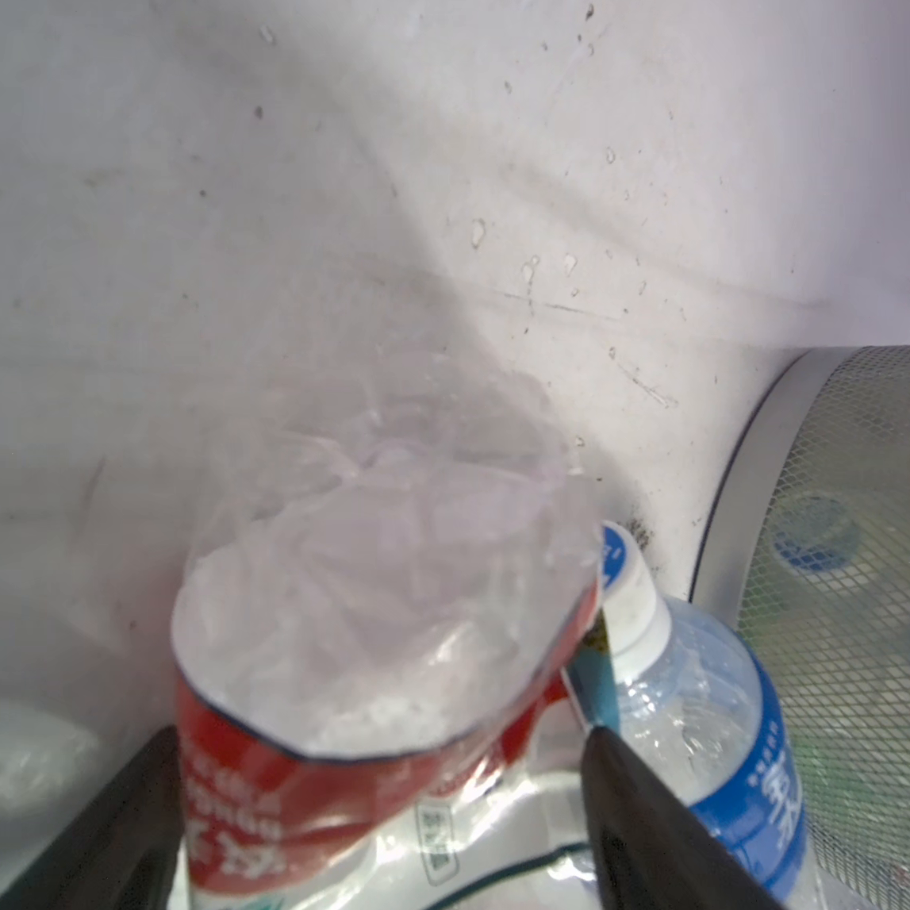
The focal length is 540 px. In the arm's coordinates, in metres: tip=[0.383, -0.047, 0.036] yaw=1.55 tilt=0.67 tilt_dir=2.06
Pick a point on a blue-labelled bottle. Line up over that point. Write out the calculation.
Blue-labelled bottle: at (705, 701)
Spot straight below the gripper: (317, 696)
Gap right in the image ≈ 0.082 m
Gap up in the image ≈ -0.010 m
Image right, in the arm's axes = (cos(yaw), sin(yaw)) = (cos(1.55), sin(1.55)) = (0.021, 1.000)
Image up, in the arm's axes = (-sin(yaw), cos(yaw)) = (-1.000, 0.021)
Move = gap right * image right + gap up * image up = 0.082 * (0.021, 1.000) + (-0.010) * (-1.000, 0.021) = (0.012, 0.082) m
Goal = tip + move = (0.383, -0.047) + (0.012, 0.082) = (0.395, 0.035) m
Length of the move = sqrt(0.012^2 + 0.082^2) = 0.083 m
Lined up to begin with (within 0.02 m)? 0.083 >= 0.02, so no
